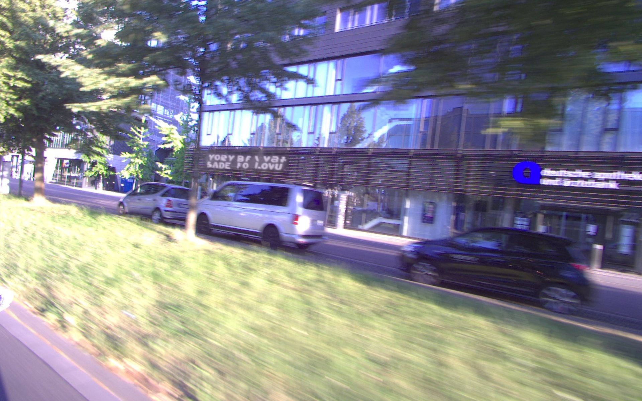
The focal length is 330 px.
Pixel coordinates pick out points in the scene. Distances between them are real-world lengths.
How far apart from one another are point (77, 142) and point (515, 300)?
1521 centimetres

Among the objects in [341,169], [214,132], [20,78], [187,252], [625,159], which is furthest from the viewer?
[214,132]

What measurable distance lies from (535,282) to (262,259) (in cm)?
555

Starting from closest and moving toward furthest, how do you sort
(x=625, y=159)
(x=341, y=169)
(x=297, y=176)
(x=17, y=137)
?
(x=625, y=159) → (x=17, y=137) → (x=297, y=176) → (x=341, y=169)

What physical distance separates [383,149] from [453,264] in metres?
17.3

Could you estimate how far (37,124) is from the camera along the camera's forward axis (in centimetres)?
1285

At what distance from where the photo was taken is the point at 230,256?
24.5 ft

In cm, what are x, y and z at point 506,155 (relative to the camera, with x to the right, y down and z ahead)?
(916, -258, 1641)

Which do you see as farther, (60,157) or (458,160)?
(60,157)

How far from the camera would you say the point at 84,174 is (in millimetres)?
38512

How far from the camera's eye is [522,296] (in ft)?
20.8

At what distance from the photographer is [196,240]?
9429mm

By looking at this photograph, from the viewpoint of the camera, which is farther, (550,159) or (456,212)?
(456,212)

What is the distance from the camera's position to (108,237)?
7989mm

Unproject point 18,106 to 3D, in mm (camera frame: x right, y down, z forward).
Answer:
(-10696, -3482, 11624)

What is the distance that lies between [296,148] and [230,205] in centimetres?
1345

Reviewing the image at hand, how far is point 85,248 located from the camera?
6.20 meters

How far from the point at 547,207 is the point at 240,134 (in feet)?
70.0

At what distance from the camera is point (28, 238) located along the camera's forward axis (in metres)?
6.15

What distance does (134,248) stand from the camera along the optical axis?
7.18 metres

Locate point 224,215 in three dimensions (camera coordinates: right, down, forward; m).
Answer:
(-3.14, 0.18, 10.57)

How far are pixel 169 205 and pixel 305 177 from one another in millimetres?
12598

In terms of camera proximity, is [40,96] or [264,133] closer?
[40,96]
